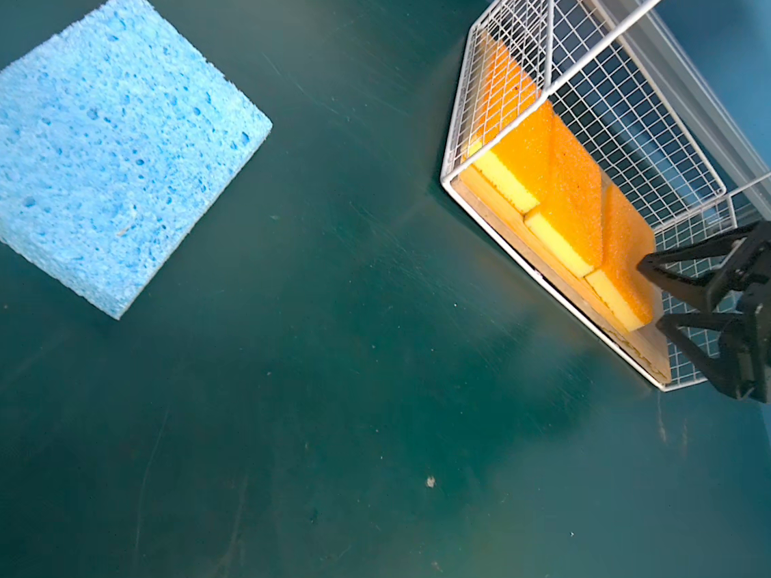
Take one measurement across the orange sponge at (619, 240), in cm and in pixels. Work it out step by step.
Actual size ≈ 12.0 cm
Opposite edges: (614, 184), (627, 330)
Apparent size = √((627 − 614)² + (330 − 184)²) = 147 px
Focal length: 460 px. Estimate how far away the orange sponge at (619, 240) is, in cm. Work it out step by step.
Distance from the camera = focal length × actual size / apparent size = 460 × 12.0 / 147 = 37.6 cm
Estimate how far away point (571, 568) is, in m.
0.282
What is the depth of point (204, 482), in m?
0.171
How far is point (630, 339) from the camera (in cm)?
39.1
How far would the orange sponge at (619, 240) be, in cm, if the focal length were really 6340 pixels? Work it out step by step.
Distance from the camera = focal length × actual size / apparent size = 6340 × 12.0 / 147 = 517.6 cm
